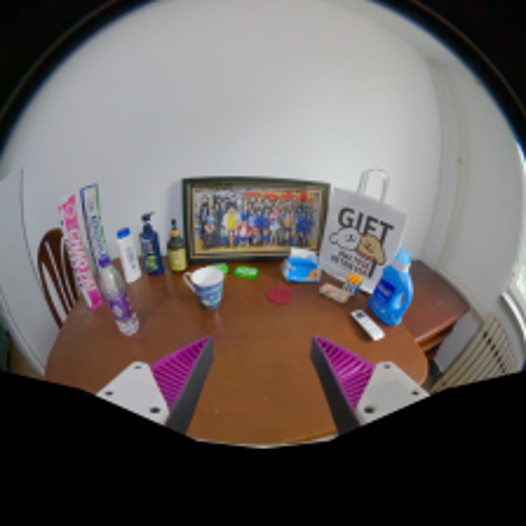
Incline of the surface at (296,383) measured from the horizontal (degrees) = 0
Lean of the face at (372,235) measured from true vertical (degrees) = 2
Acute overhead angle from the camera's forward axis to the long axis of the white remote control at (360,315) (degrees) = 20
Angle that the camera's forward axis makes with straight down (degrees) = 60
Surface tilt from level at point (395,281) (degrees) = 89
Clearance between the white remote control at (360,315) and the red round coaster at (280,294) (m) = 0.20
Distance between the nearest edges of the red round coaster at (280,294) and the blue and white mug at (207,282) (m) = 0.15
